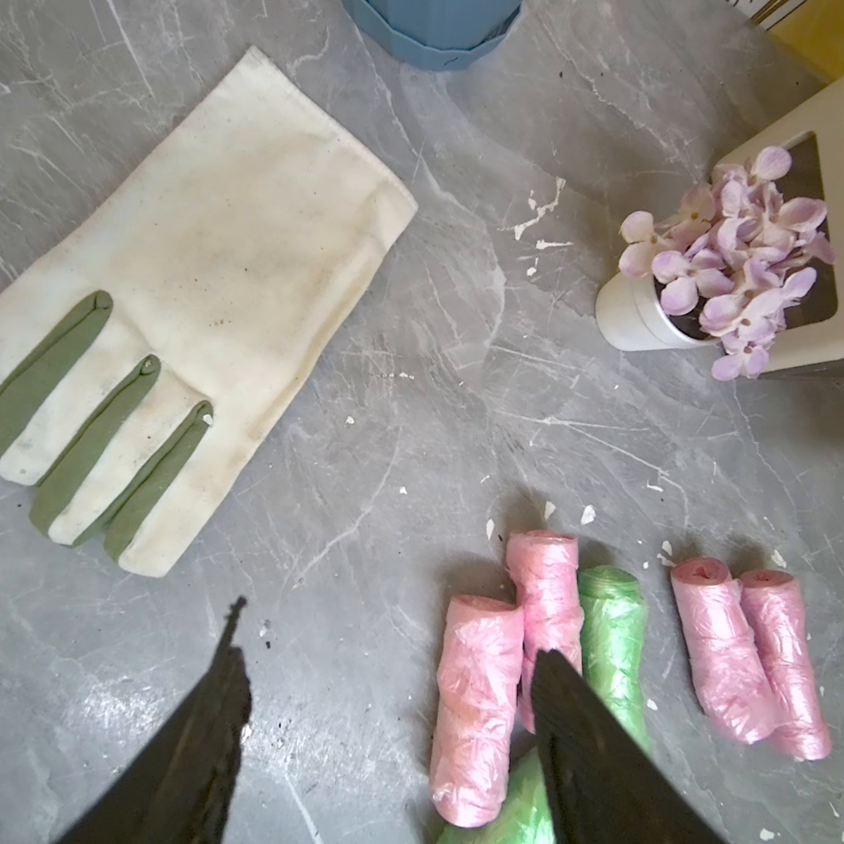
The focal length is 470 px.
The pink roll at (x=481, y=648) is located 17.4 centimeters from the end effector's fingertips.
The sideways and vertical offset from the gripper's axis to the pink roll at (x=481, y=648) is 5.1 centimeters to the right and 12.8 centimeters down.
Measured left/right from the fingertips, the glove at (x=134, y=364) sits 12.6 centimeters to the left.
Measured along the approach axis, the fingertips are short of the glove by 16.0 centimeters.
